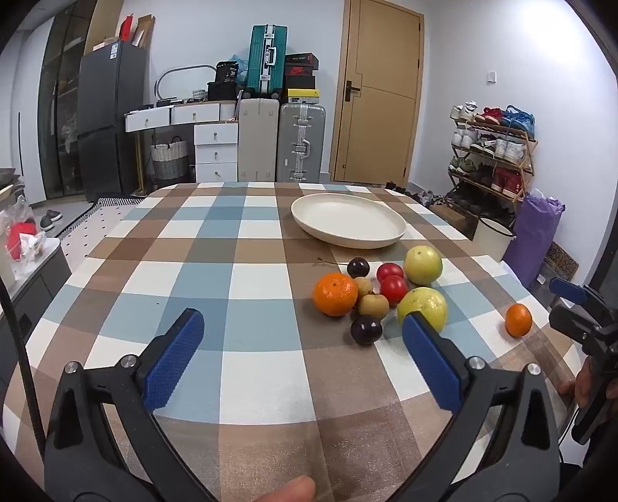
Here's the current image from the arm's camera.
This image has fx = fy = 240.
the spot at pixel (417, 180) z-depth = 285 cm
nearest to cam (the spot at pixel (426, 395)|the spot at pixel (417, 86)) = The spot at pixel (426, 395)
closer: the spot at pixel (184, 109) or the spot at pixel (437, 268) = The spot at pixel (437, 268)
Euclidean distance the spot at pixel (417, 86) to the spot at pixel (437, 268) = 314 cm
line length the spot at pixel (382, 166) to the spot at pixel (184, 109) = 239 cm
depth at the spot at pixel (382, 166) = 283 cm
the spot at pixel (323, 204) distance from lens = 58 cm
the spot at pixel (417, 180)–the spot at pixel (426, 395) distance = 318 cm
